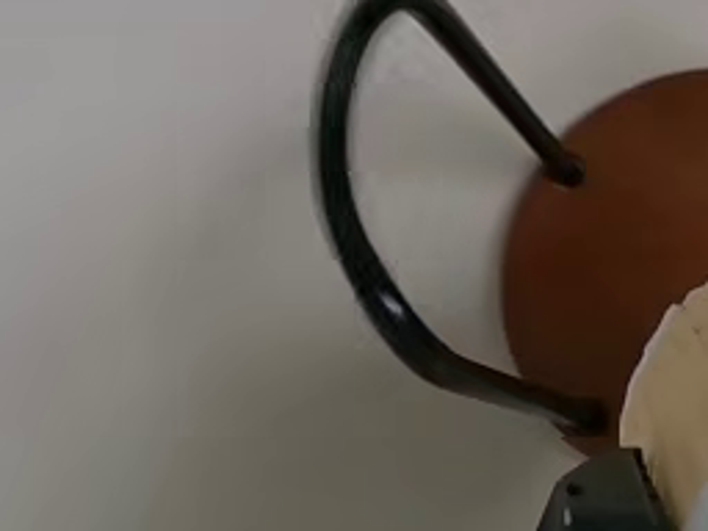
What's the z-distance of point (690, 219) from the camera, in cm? 26.4 cm.
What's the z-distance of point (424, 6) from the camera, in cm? 20.0 cm.
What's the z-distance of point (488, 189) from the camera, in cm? 29.4 cm.
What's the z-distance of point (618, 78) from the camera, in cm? 28.4 cm.
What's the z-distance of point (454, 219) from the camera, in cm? 29.6 cm.
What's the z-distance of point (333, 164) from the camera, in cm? 17.3 cm.
